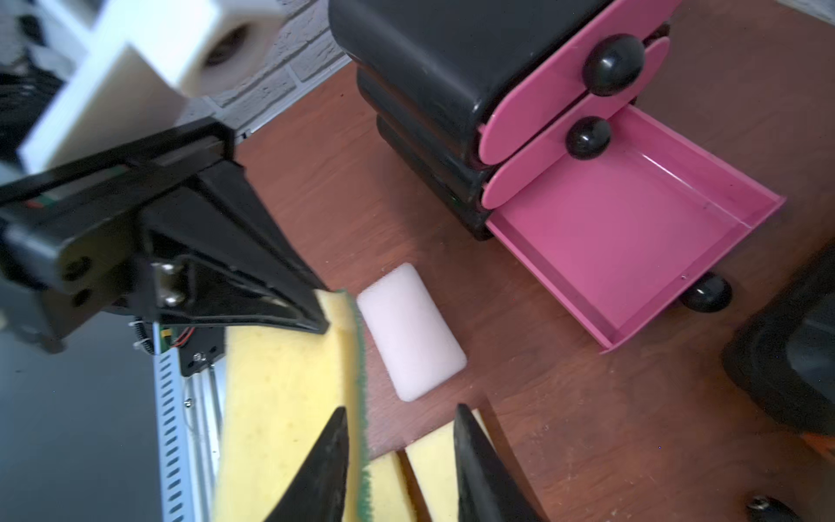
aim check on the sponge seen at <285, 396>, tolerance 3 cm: no
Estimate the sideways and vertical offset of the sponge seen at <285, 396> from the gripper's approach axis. Move the gripper 5.4 cm to the left and 2.4 cm down.
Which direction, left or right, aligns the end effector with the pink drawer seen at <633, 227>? From what I can see, right.
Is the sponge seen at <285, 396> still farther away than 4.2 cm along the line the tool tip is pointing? no
